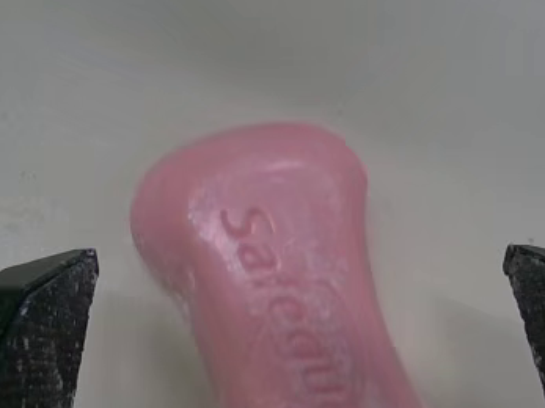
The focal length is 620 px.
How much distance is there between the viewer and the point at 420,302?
0.397 feet

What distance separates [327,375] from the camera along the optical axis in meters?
0.099

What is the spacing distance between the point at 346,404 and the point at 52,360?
0.047 metres

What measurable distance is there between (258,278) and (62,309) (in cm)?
3.4

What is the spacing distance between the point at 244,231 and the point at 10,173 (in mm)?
57

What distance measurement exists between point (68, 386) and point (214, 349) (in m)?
0.026

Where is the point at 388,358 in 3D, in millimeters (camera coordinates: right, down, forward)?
(20, 27, 105)

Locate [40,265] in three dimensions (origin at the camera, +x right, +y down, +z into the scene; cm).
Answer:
(-3.3, 0.9, 8.7)

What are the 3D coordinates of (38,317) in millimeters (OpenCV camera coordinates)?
(-29, 14, 75)

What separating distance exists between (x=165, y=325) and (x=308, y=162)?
0.042 m

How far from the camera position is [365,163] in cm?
13.0

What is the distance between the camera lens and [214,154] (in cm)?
11.4

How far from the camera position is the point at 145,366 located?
0.115m

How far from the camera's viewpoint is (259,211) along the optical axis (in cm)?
10.9

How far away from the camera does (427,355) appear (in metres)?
0.118

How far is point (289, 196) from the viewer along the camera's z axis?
11.1 centimetres

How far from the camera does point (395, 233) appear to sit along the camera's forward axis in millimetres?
126

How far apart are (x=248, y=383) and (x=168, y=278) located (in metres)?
0.024
